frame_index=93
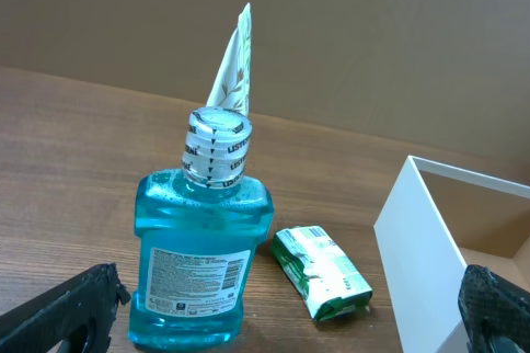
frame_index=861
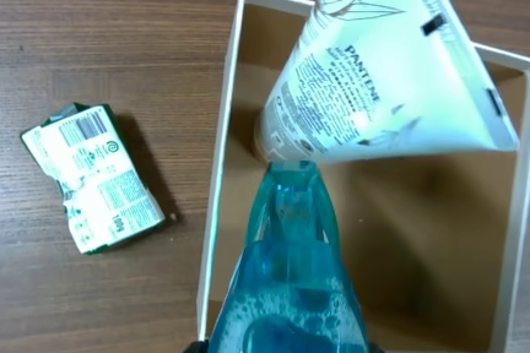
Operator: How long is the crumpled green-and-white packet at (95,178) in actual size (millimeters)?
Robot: Around 90 millimeters.
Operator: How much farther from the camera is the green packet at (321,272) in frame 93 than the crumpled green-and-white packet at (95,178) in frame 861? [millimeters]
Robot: 48 millimeters.
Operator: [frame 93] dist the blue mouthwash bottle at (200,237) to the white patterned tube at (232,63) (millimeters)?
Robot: Around 129 millimeters.
